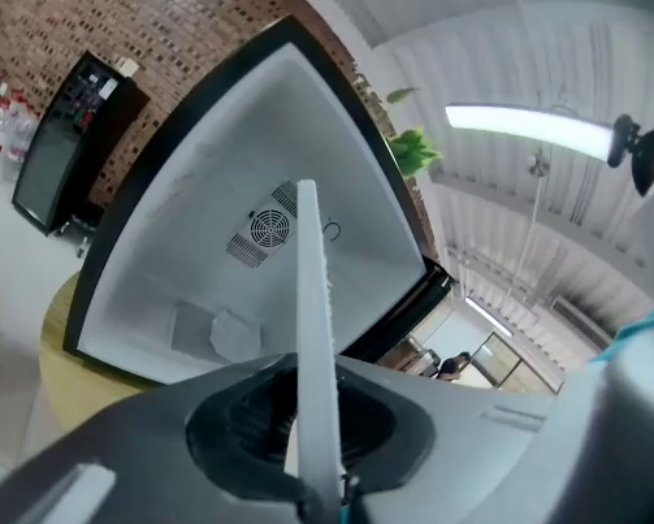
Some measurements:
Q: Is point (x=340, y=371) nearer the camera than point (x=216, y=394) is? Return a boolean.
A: false
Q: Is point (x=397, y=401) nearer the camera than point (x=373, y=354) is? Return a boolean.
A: true
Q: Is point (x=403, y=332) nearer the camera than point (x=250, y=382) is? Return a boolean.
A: false
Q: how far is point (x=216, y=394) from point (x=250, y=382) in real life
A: 0.6 inches
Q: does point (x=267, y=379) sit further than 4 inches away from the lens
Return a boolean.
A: false
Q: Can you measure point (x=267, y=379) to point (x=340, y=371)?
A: 1.3 inches
